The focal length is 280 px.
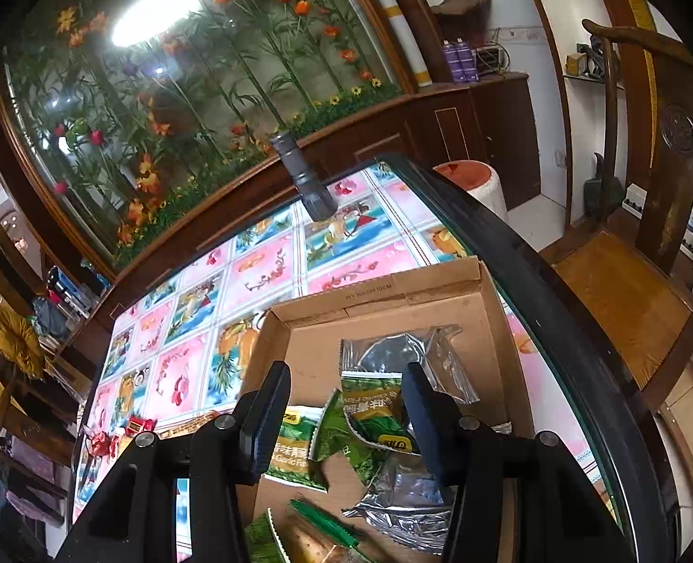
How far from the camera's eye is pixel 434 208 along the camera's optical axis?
0.346m

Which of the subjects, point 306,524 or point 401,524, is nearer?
point 401,524

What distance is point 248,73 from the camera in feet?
3.044

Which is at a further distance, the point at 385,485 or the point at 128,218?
the point at 128,218

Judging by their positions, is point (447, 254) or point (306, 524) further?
point (447, 254)

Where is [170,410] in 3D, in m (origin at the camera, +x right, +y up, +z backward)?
(-0.230, -0.166, -0.287)

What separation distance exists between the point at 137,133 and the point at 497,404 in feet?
4.857

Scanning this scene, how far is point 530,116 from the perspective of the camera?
1.026 m

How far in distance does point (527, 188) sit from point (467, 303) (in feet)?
4.968

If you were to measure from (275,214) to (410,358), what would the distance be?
0.438m

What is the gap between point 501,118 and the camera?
3.371 feet

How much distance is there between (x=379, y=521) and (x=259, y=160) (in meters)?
1.284

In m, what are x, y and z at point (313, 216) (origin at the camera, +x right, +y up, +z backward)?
(-0.053, 0.106, -0.448)

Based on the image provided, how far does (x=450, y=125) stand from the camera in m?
1.091

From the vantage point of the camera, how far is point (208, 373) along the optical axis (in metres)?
0.307

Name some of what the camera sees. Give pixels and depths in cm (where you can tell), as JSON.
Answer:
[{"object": "table", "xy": [257, 271], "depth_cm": 42.1}, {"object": "shallow cardboard box", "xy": [386, 294], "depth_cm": 24.7}, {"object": "grey flashlight", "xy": [303, 175], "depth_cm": 40.3}, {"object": "wooden chair", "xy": [624, 276]}]

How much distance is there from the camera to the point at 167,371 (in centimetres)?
34.8

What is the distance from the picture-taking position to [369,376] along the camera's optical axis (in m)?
0.175
